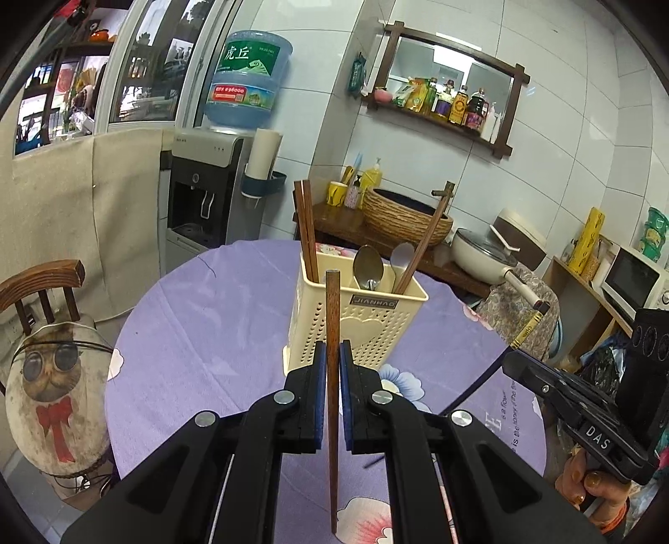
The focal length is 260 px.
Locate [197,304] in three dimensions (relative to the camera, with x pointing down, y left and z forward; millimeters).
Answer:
(37, 222, 372)

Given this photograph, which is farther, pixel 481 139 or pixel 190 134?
pixel 481 139

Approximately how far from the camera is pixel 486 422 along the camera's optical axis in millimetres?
301

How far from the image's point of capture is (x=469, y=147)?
1.00 m

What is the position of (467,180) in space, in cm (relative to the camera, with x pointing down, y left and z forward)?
(-49.8, -65.8, 107.8)

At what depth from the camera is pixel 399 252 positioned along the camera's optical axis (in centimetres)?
31.2

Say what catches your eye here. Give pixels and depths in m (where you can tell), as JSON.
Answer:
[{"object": "water dispenser", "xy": [205, 188]}, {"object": "microwave", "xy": [631, 280]}, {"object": "cat cushion", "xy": [54, 389]}, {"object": "brown wooden chopstick", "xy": [333, 318], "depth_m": 0.115}, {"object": "woven basin", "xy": [402, 218], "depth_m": 0.856}, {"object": "pan", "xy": [485, 255], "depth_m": 0.772}]

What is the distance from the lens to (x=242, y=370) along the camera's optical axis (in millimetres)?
301

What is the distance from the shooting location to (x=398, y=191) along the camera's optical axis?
3.965ft

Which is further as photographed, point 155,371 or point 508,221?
point 508,221

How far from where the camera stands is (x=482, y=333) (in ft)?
1.76

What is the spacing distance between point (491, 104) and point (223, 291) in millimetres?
1323

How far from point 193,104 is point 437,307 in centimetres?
114.8

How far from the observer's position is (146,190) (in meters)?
0.72

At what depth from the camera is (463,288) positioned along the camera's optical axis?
0.87 metres

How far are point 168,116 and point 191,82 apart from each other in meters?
0.17

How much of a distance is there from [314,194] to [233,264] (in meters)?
0.67

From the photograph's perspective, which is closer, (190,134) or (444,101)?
(190,134)
